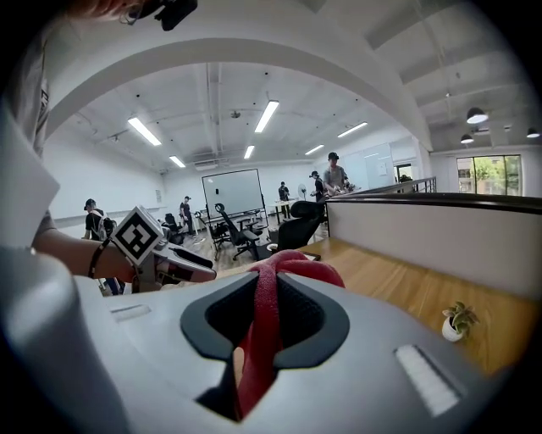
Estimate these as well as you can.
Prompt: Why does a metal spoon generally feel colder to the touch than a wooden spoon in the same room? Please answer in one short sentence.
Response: Metal conducts heat away from the hand faster than wood does.

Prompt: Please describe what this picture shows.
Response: A fisheye view shows a gripper holding a red, soft-looking item above a wooden surface, with several people, office chairs and a whiteboard in a bright room beyond.

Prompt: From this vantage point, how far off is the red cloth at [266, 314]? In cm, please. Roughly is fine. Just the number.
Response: 8

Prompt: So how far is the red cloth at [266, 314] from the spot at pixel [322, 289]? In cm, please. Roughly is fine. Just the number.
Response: 4

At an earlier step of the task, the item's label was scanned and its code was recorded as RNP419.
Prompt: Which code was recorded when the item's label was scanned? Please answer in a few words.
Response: The code was RNP419.

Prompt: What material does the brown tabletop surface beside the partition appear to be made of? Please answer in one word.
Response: Wood

